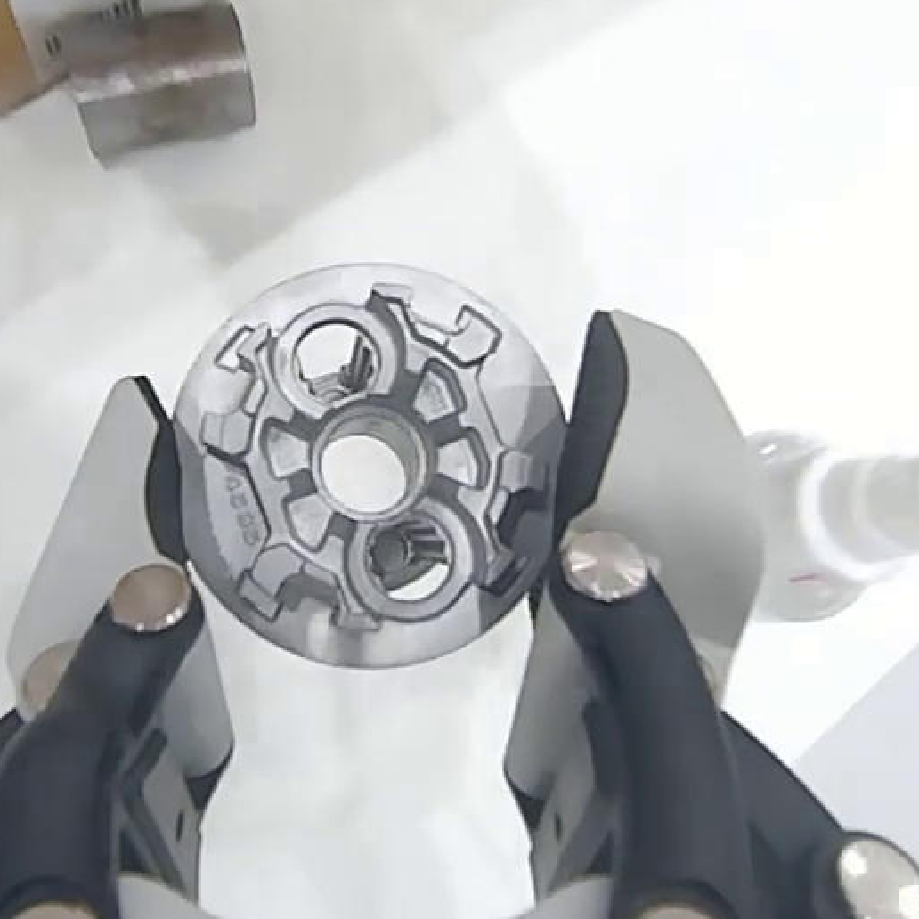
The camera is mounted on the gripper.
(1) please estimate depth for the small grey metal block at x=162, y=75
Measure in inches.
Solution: It's 9.7 in away.
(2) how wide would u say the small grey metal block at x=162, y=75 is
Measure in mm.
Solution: About 51 mm.
